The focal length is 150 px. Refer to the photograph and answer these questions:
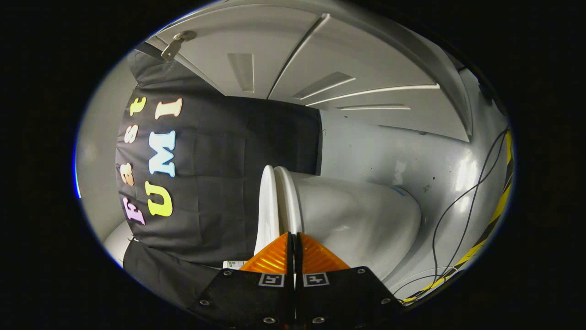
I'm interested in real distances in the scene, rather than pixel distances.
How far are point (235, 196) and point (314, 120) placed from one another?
85.0 centimetres

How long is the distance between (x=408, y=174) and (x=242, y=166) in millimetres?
905

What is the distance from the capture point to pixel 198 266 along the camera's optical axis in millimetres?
815

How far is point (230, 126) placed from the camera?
0.892 metres

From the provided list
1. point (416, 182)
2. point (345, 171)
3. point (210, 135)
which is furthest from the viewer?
point (210, 135)

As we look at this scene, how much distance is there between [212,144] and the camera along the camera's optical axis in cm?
86.7

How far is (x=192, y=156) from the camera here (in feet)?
2.712

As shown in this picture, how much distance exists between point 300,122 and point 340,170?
0.541 meters

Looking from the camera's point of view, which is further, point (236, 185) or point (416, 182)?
point (236, 185)

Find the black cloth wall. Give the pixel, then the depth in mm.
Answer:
(215, 183), 891 mm

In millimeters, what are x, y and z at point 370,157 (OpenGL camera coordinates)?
(277, 58, -530)

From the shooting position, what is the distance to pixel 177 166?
792 mm

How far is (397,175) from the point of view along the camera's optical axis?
40.6 cm

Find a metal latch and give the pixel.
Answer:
(176,43)

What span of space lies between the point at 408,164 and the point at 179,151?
4.053ft

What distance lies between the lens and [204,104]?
815 millimetres

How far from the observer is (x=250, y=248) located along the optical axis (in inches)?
38.49

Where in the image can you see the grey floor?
[439,165]

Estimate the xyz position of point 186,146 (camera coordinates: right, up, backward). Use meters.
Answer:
(-0.770, 0.189, -0.806)

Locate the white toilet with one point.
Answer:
(361, 215)

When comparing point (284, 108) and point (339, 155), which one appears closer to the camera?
point (339, 155)
